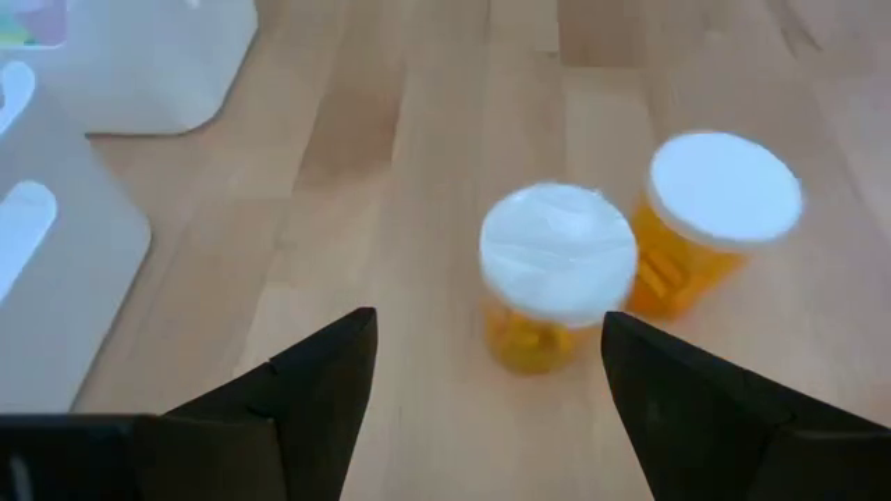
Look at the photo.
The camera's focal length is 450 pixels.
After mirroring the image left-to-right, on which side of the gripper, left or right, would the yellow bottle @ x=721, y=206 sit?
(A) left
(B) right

A

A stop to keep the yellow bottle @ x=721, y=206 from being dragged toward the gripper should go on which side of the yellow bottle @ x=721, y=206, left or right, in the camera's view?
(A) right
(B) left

B

